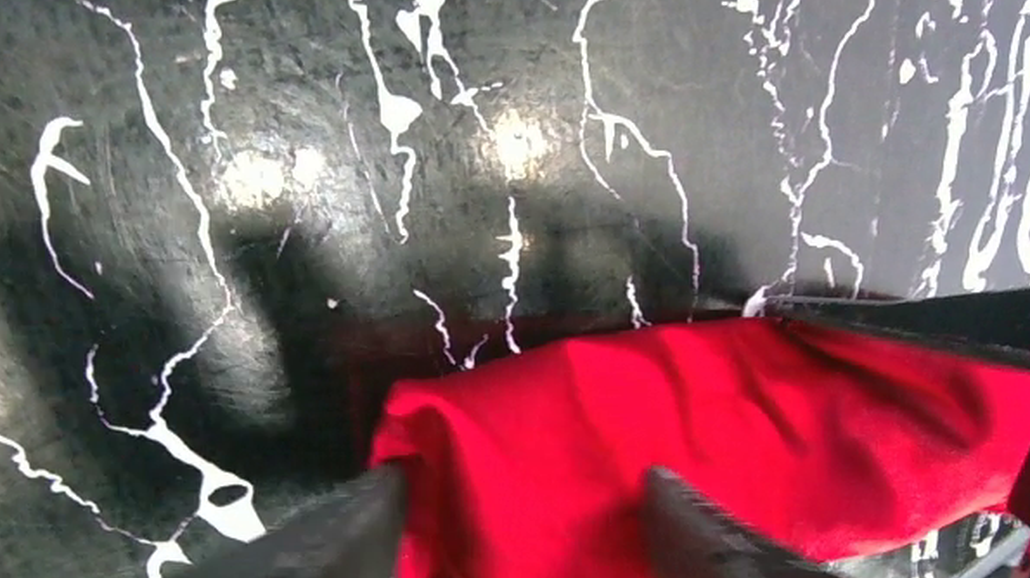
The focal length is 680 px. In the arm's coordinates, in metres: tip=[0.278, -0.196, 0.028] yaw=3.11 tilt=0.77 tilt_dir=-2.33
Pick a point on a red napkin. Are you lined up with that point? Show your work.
Red napkin: pixel (843, 442)
Where the gripper would land if lowered straight down: (520, 479)
Error right in the image ~ 0.087 m
Error up in the image ~ -0.002 m
Image right, in the arm's axes = (cos(yaw), sin(yaw)) = (cos(3.11), sin(3.11)) = (-1.000, 0.032)
Image up, in the arm's axes = (-sin(yaw), cos(yaw)) = (-0.032, -1.000)
Move = error right * image right + error up * image up = 0.087 * (-1.000, 0.032) + (-0.002) * (-0.032, -1.000) = (-0.087, 0.005) m
Target = tip + move = (0.278, -0.196) + (-0.087, 0.005) = (0.191, -0.191) m
Length of the move = sqrt((-0.087)**2 + 0.005**2) = 0.087 m
Lined up (within 0.02 m)? 0.087 >= 0.02, so no
